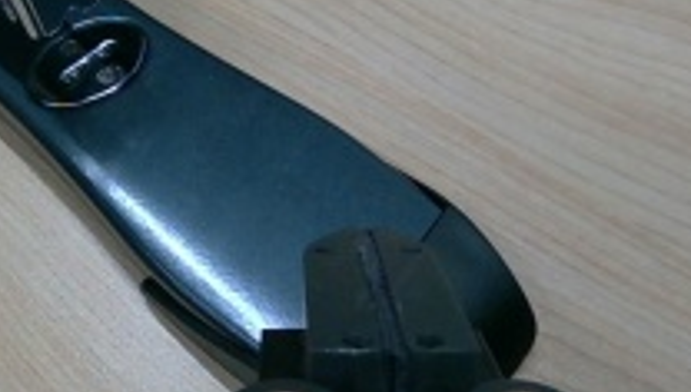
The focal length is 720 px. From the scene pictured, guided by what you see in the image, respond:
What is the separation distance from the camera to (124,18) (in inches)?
6.52

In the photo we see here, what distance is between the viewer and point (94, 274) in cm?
14.6

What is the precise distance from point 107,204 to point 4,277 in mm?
28

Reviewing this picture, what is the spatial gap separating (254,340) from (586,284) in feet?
0.217

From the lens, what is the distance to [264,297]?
0.413 feet

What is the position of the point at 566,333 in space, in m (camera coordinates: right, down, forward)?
(0.041, 0.026, 0.135)

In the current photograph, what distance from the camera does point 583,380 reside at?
13.0 centimetres

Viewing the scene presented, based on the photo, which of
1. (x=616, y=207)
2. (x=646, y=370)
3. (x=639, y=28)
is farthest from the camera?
(x=639, y=28)

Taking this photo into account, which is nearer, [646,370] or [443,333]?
[443,333]

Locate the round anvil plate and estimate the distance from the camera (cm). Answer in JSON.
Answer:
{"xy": [88, 61], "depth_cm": 15.7}

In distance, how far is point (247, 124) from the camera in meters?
0.149

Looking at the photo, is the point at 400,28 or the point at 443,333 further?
the point at 400,28

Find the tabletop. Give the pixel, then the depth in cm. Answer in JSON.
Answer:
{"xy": [676, 94], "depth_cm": 16.8}

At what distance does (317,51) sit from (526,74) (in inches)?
1.98

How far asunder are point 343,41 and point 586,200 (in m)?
0.070

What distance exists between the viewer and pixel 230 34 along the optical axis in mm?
185

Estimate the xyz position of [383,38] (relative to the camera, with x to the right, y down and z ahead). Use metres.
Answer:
(0.009, -0.039, 0.182)

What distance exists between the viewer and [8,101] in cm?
15.5

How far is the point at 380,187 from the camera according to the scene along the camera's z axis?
0.138m
